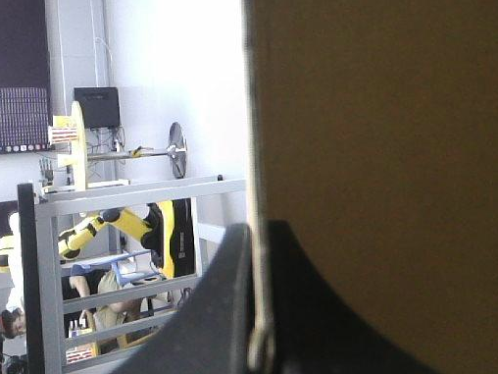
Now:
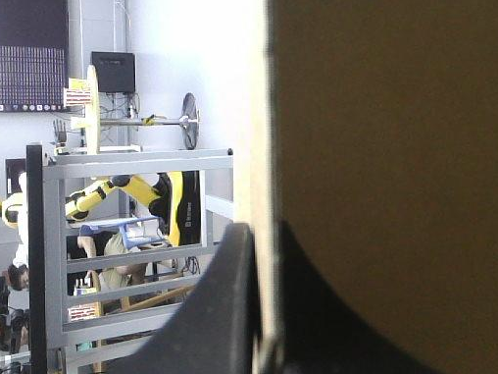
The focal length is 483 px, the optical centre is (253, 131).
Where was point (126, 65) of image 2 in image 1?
[110, 99]
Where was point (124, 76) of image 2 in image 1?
[108, 110]
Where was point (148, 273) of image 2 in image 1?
[143, 309]
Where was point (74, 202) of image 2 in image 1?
[64, 241]
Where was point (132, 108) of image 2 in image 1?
[118, 142]
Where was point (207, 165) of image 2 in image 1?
[198, 192]
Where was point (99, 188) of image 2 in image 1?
[89, 225]
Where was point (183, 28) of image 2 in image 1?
[165, 60]
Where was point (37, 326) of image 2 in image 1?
[36, 370]
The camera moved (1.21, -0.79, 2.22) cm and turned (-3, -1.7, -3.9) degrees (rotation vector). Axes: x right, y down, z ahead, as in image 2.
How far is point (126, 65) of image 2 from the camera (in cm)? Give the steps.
Match in image 1: (110, 99)
Lens distortion: small
Corrected for the turn = (110, 99) rotated by (3, 1.7, 3.9) degrees = (128, 65)
Shift in x = 128 - 126 = 2 px, too small to triangulate
Depth by eye ≈ 535.7 cm
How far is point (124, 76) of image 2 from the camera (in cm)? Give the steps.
Match in image 1: (108, 110)
Lens distortion: small
Corrected for the turn = (108, 110) rotated by (3, 1.7, 3.9) degrees = (126, 76)
Shift in x = 126 - 124 = 2 px, too small to triangulate
Depth by eye ≈ 534.2 cm
